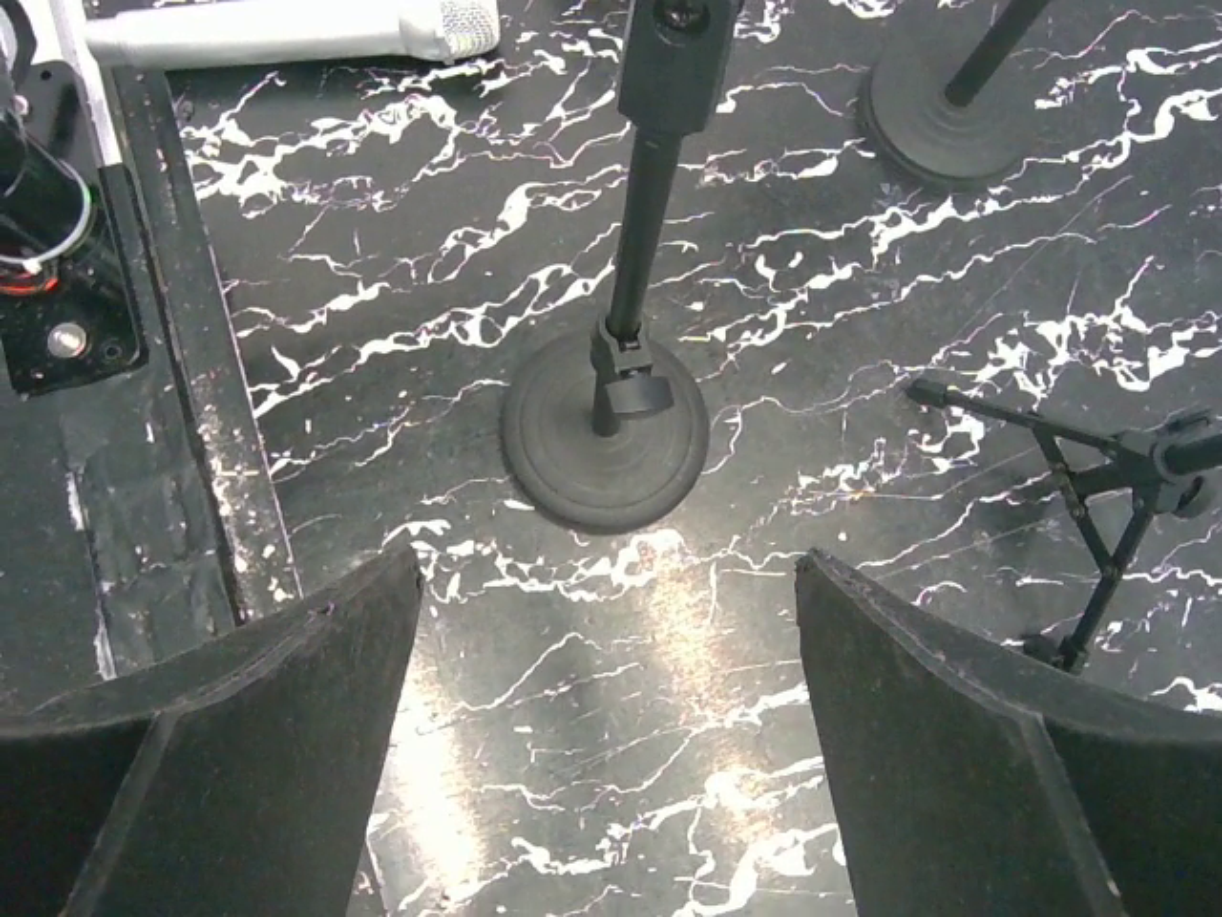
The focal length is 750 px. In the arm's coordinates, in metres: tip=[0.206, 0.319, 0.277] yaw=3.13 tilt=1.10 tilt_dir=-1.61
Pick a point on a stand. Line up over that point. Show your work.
Stand: pixel (1156, 467)
Spot straight below the gripper: (580, 615)
Offset right in the image: about 0.263 m
Offset up in the image: about 0.066 m
Image right, in the arm's axes = (cos(yaw), sin(yaw)) = (cos(3.13), sin(3.13)) = (-1.000, 0.012)
Image up, in the arm's axes = (-sin(yaw), cos(yaw)) = (-0.012, -1.000)
Move = offset right * image right + offset up * image up = 0.263 * (-1.000, 0.012) + 0.066 * (-0.012, -1.000) = (-0.264, -0.063) m
Target = tip + move = (0.206, 0.319) + (-0.264, -0.063) = (-0.058, 0.256) m
Length of the move = sqrt((-0.264)^2 + (-0.063)^2) = 0.271 m
Already lined up (within 0.02 m)? 0.271 >= 0.02, so no
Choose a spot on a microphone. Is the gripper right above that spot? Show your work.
Microphone: pixel (231, 33)
Spot straight below the gripper: (580, 615)
Offset right in the image: about -0.205 m
Offset up in the image: about 0.321 m
Image right, in the arm's axes = (cos(yaw), sin(yaw)) = (cos(3.13), sin(3.13)) = (-1.000, 0.012)
Image up, in the arm's axes = (-sin(yaw), cos(yaw)) = (-0.012, -1.000)
Move = offset right * image right + offset up * image up = -0.205 * (-1.000, 0.012) + 0.321 * (-0.012, -1.000) = (0.201, -0.323) m
Target = tip + move = (0.206, 0.319) + (0.201, -0.323) = (0.407, -0.004) m
Length of the move = sqrt(0.201^2 + (-0.323)^2) = 0.380 m
Lined up (within 0.02 m)? 0.380 >= 0.02, so no
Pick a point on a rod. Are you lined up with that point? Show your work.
Rod: pixel (982, 62)
Spot straight below the gripper: (580, 615)
Offset right in the image: about 0.222 m
Offset up in the image: about 0.309 m
Image right, in the arm's axes = (cos(yaw), sin(yaw)) = (cos(3.13), sin(3.13)) = (-1.000, 0.012)
Image up, in the arm's axes = (-sin(yaw), cos(yaw)) = (-0.012, -1.000)
Move = offset right * image right + offset up * image up = 0.222 * (-1.000, 0.012) + 0.309 * (-0.012, -1.000) = (-0.226, -0.306) m
Target = tip + move = (0.206, 0.319) + (-0.226, -0.306) = (-0.020, 0.013) m
Length of the move = sqrt((-0.226)^2 + (-0.306)^2) = 0.380 m
Lined up (within 0.02 m)? 0.380 >= 0.02, so no
